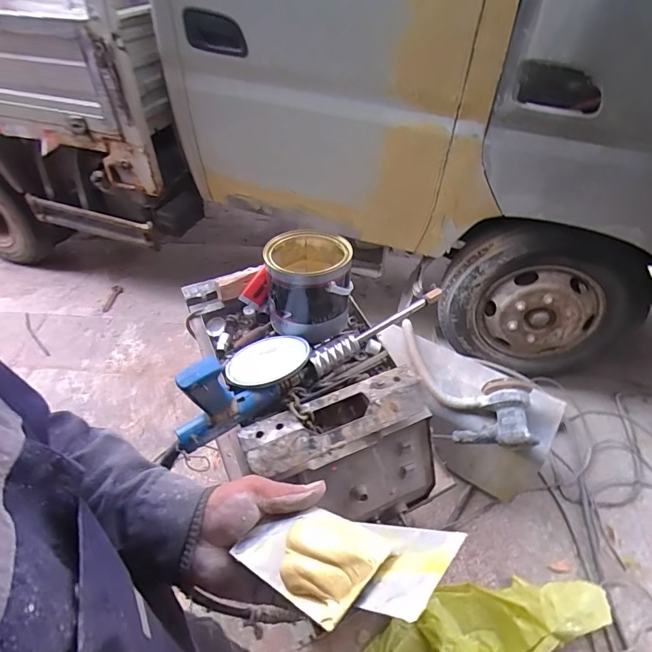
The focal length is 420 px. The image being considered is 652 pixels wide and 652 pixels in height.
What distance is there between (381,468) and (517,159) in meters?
0.992

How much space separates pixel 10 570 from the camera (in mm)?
193

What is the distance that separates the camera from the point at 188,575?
370 mm

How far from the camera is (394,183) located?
4.648 ft

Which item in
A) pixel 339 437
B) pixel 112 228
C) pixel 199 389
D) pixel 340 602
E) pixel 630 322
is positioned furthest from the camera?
pixel 112 228

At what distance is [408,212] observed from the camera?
1.471 meters

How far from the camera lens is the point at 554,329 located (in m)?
1.558

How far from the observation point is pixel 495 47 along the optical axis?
106.6 centimetres

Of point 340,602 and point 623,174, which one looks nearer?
point 340,602

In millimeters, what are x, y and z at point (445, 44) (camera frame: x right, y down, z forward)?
(382, -900, 1338)

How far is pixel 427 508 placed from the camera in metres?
1.449

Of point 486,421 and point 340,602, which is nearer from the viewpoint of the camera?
point 340,602

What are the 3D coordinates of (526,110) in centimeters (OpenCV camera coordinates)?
(55.2, -59.3, 115.0)

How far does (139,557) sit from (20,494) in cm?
17.3

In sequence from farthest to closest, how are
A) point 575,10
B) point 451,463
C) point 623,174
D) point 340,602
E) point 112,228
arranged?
point 112,228, point 451,463, point 623,174, point 575,10, point 340,602

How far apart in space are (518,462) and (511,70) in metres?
1.090

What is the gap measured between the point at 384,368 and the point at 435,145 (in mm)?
823

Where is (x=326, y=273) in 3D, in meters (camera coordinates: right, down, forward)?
(0.001, -0.090, 0.719)

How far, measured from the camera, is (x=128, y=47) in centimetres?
173.3

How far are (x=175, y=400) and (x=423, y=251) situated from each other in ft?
3.938

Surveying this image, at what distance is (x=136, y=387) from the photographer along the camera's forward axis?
178.1 centimetres

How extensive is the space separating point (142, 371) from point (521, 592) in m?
1.674
